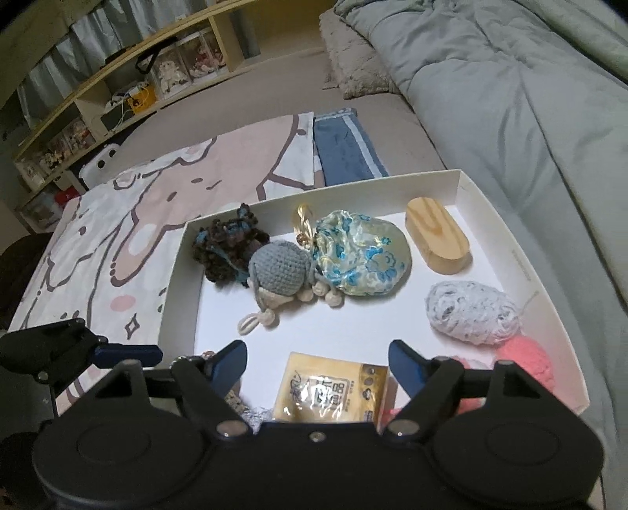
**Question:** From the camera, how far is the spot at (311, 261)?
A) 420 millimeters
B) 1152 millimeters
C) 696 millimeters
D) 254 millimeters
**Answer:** D

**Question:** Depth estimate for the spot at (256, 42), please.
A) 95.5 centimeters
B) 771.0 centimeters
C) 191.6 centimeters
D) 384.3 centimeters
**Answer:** A

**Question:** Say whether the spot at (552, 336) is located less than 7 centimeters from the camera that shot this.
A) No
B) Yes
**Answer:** A

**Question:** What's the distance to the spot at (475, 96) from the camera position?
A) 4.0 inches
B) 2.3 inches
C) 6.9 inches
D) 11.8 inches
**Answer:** D

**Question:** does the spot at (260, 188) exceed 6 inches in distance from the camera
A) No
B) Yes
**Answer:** B

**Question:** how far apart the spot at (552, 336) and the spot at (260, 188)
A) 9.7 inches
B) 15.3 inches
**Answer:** B

